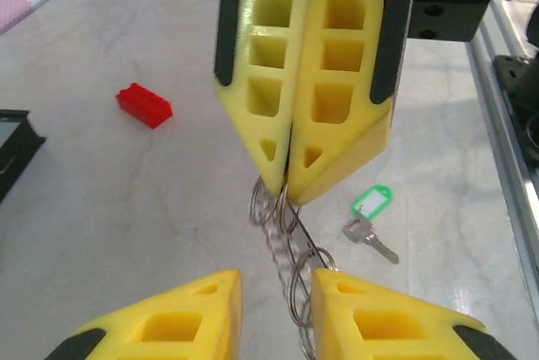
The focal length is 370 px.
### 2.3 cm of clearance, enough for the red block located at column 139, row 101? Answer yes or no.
No.

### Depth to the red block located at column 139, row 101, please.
Approximately 42.7 cm.

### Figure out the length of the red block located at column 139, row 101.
About 6.4 cm.

